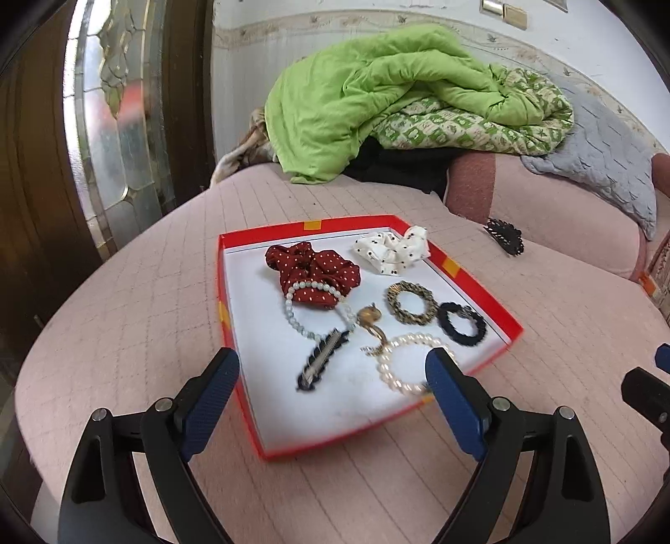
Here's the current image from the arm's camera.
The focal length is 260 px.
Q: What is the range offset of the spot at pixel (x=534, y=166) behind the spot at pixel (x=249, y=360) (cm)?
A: 23.9 centimeters.
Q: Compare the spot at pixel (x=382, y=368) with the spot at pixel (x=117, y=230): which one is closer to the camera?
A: The spot at pixel (x=382, y=368).
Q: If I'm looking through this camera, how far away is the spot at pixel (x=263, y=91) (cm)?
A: 76.0 centimeters.
